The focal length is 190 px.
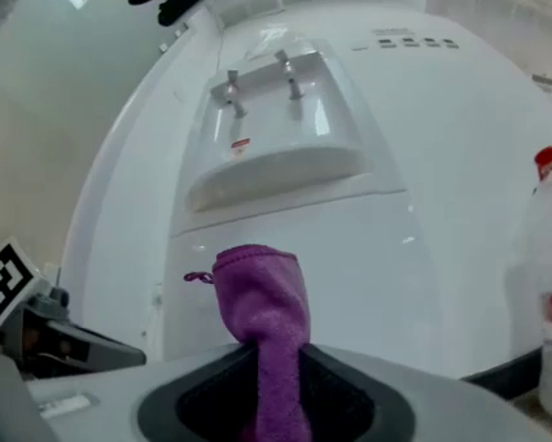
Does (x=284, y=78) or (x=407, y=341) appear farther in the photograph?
(x=284, y=78)

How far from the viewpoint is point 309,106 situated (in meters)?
0.304

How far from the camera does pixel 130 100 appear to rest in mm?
692

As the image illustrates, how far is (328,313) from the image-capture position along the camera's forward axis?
14.8 centimetres

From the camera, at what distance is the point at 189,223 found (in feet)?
0.780

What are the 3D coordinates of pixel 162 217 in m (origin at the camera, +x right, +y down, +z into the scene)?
(-0.440, -0.022, 0.700)

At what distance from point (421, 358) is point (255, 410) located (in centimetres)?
13.3

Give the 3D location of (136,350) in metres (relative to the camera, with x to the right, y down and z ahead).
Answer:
(-0.146, 0.129, 0.150)

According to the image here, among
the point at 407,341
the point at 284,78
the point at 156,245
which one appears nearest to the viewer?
the point at 407,341

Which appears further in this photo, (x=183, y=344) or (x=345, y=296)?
(x=183, y=344)

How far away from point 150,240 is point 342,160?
0.735 m

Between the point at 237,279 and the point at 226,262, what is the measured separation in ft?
0.038

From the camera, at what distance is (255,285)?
0.099 metres

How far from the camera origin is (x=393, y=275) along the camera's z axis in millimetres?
143

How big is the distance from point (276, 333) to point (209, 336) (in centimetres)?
12.5

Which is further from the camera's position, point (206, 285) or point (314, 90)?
point (314, 90)

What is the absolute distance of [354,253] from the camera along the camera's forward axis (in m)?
0.160

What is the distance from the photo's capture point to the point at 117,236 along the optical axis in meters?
0.547

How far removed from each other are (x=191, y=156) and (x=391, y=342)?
0.361 m

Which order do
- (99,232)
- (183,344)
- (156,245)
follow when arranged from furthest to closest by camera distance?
(156,245), (99,232), (183,344)

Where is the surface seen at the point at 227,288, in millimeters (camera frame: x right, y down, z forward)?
(-27, 37, 102)

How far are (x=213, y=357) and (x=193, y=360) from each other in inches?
0.42

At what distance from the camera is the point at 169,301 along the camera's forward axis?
0.680ft
